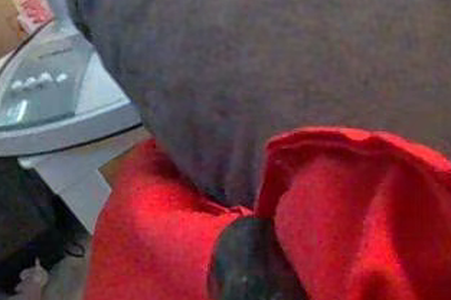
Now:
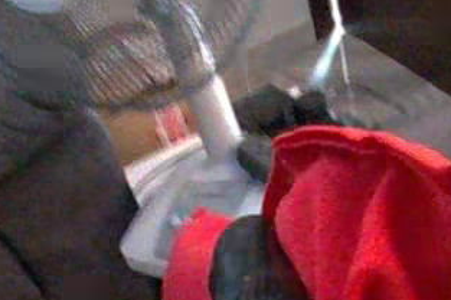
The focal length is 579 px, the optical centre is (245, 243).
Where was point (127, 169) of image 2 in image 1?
out of view
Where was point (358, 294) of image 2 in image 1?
on the gripper
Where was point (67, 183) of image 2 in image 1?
out of view
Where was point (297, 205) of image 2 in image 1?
on the gripper
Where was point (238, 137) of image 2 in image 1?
out of view
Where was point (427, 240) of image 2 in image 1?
on the gripper
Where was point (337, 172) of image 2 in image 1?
on the gripper
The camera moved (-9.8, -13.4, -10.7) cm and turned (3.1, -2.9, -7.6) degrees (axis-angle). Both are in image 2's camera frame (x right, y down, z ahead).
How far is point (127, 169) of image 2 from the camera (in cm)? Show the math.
Match in image 1: out of view, so can't triangulate
Depth ≈ 99.0 cm
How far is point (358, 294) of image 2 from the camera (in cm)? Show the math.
Match in image 1: it moves with the camera, so can't triangulate
Depth ≈ 6.1 cm
